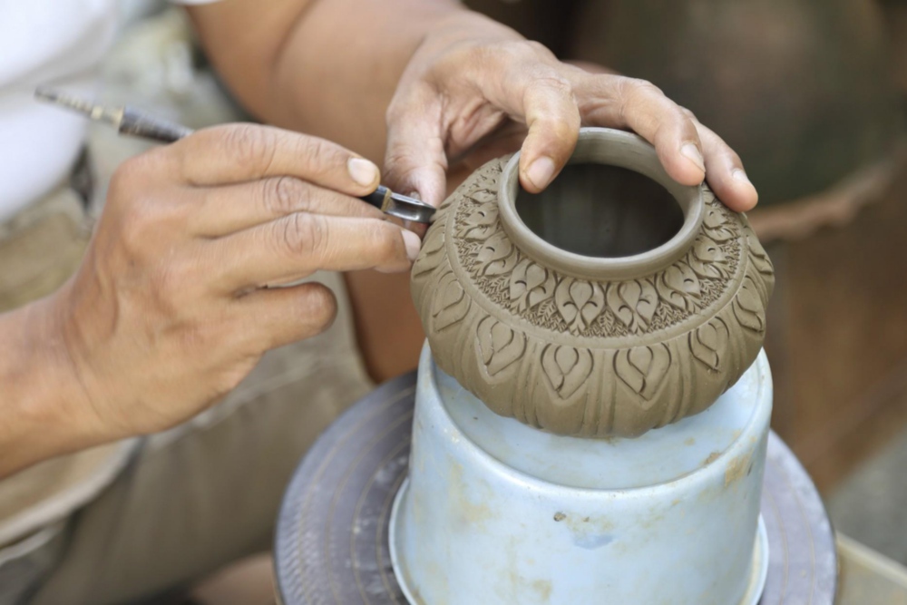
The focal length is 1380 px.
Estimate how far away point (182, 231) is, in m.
0.506
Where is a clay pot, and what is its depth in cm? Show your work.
Location: (591, 292)
Opposite edges: (412, 278), (765, 303)
Size in the image = √((765 − 412)² + (303 − 278)²) = 354 px
True size ≈ 11.7 cm
Distance from the camera = focal length × true size ÷ size in the image = 1380 × 11.7 ÷ 354 = 45.6 cm
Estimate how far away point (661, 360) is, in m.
0.444
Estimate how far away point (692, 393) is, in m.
0.452
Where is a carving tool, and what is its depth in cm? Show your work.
Location: (179, 131)
Opposite edges: (34, 93), (432, 216)
Size in the image = √((432 − 34)² + (216 − 93)²) = 417 px
True size ≈ 15.8 cm
Distance from the camera = focal length × true size ÷ size in the image = 1380 × 15.8 ÷ 417 = 52.3 cm
